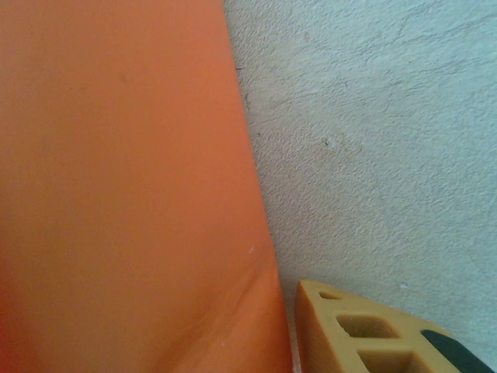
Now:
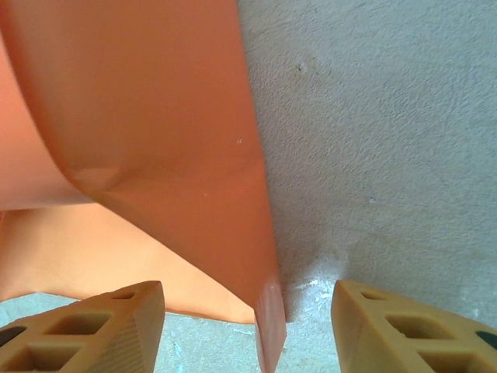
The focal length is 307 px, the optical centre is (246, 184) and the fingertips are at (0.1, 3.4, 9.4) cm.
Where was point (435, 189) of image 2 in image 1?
[474, 280]
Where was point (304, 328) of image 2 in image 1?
out of view
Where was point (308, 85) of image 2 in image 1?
[335, 161]
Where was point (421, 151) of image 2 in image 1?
[460, 239]
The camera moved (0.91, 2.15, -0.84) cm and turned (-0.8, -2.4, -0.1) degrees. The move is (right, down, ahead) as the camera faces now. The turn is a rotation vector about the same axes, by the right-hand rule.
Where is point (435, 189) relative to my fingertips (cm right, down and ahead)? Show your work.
In image 1: (474, 280)
Lens distortion: small
Corrected for the turn = (474, 280) rotated by (0.8, 2.4, 0.1) degrees = (493, 279)
Shift in y = 279 - 189 = 90 px
Pixels from centre = 279 - 184 = 95 px
Depth = (focal length * move down - pixels from centre * move ahead) / shift = (307 * 2.15 - 95 * (-0.84)) / 90 = (660.05 - (-79.8)) / 90 = 739.85 / 90 = 8.2 cm
Right of the camera = (x - centre x) * depth / focal length = (435 - 246) * 8.2 / 307 = 5.0 cm
Down from the camera = (y - centre y) * depth / focal length = (189 - 184) * 8.2 / 307 = 0.1 cm
From the fingertips = (right, down, depth) - fingertips = (5.0, 0.1, 8.2) - (0.1, 3.4, 9.4) = (4.9, -3.3, -1.2) cm
Would closing now pinch that exact spot? no
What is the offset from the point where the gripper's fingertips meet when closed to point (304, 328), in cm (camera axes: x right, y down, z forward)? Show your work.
In image 1: out of view, so can't triangulate
Depth by eye ~ 10.7 cm
Right of the camera = (x - centre x) * depth / focal length = (304 - 246) * 10.7 / 307 = 2.0 cm
Down from the camera = (y - centre y) * depth / focal length = (328 - 184) * 10.7 / 307 = 5.0 cm
From the fingertips = (right, down, depth) - fingertips = (2.0, 5.0, 10.7) - (0.1, 3.4, 9.4) = (1.9, 1.6, 1.3) cm
Would closing now pinch that exact spot? no
